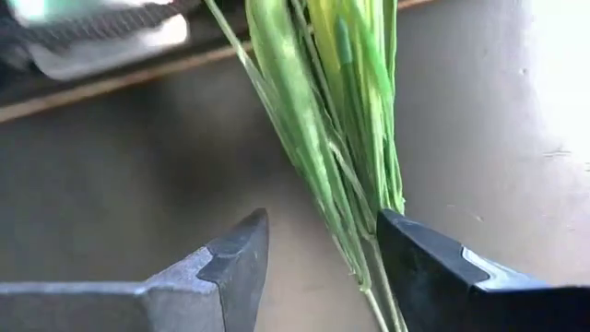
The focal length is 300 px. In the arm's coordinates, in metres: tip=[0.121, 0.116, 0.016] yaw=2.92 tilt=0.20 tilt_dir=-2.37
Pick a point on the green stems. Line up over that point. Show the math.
Green stems: at (370, 221)
Where the gripper would land: (324, 219)
Offset right in the picture ~ 0.018 m
Offset up in the picture ~ -0.002 m
Picture right, in the arm's axes = (cos(yaw), sin(yaw)) = (cos(2.92), sin(2.92)) = (-0.976, 0.220)
Picture up, in the arm's axes = (-sin(yaw), cos(yaw)) = (-0.220, -0.976)
Move = offset right * picture right + offset up * picture up = 0.018 * (-0.976, 0.220) + (-0.002) * (-0.220, -0.976) = (-0.017, 0.006) m
Target = tip + move = (0.121, 0.116) + (-0.017, 0.006) = (0.104, 0.122) m
Distance to move = sqrt((-0.017)**2 + 0.006**2) = 0.018 m
Lined up to begin with (within 0.02 m)? 0.018 < 0.02, so yes
